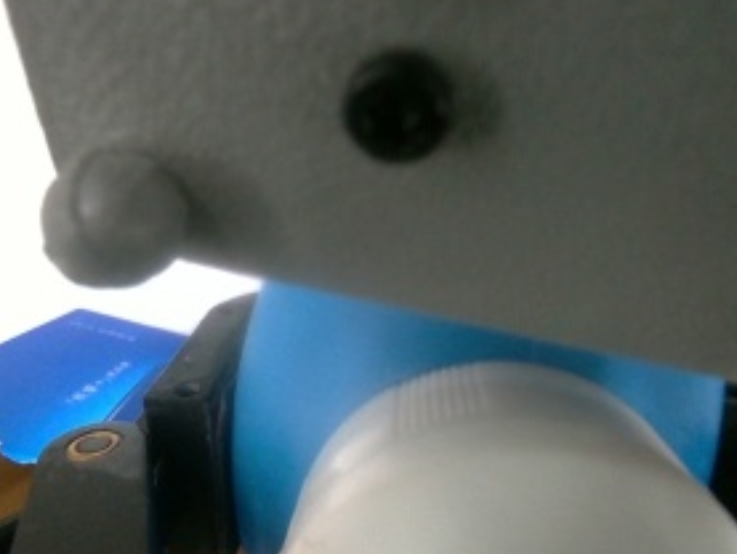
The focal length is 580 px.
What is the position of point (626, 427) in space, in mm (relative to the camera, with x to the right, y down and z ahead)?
(32, 19, 71)

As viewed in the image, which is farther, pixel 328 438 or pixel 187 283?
pixel 187 283

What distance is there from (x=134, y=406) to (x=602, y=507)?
0.287m

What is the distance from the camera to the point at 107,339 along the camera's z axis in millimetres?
370

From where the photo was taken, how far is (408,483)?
6.5cm

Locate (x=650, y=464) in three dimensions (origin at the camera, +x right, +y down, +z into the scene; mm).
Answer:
(32, 22, 65)

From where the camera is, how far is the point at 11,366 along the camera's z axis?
0.316 m

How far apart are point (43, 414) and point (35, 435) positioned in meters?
0.019

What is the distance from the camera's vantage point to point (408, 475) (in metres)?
0.066

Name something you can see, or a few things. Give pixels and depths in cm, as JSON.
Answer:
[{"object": "white ribbed cap", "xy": [512, 494], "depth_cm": 6.1}]

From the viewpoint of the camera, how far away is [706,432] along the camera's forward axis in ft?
0.295

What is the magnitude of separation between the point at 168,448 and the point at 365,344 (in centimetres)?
3.8

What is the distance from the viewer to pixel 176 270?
1.287ft

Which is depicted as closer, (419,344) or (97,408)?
(419,344)

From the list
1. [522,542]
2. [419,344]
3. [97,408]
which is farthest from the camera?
[97,408]

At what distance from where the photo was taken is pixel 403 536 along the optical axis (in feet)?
0.198

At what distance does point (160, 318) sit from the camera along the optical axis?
403 mm
